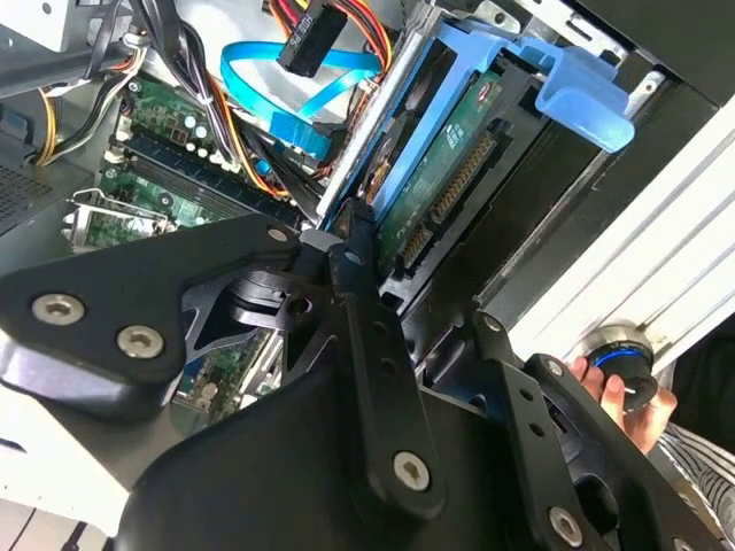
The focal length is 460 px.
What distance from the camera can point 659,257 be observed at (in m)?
0.389

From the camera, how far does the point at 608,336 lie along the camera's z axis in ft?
1.383

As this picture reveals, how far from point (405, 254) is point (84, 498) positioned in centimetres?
9.1

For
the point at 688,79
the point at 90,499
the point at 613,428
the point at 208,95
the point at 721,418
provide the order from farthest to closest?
the point at 721,418 > the point at 208,95 > the point at 688,79 > the point at 613,428 > the point at 90,499

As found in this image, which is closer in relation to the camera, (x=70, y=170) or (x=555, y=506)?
(x=555, y=506)

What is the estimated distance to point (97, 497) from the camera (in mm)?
60

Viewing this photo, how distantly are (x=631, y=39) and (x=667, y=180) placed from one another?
0.254 m

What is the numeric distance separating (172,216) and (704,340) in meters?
0.723

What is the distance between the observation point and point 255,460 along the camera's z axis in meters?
0.062

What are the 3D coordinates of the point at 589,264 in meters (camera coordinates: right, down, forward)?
(0.196, -0.008, 0.395)

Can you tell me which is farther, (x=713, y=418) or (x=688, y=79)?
(x=713, y=418)

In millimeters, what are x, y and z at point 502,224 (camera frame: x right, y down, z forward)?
(37, -13, 122)

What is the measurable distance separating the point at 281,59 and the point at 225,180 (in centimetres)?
19.7

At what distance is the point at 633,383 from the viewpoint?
39.6 cm

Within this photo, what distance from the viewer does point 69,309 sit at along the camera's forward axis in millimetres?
66

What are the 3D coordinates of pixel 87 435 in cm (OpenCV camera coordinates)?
(-3.7, 2.2, 6.1)

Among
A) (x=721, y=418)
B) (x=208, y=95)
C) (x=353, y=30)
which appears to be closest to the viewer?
(x=208, y=95)

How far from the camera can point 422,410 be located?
0.075 meters

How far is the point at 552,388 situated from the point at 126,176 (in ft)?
1.128

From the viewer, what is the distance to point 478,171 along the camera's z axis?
0.383ft

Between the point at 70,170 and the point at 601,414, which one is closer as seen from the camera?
the point at 601,414

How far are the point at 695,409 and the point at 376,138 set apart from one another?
731 millimetres

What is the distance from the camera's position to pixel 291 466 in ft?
0.208
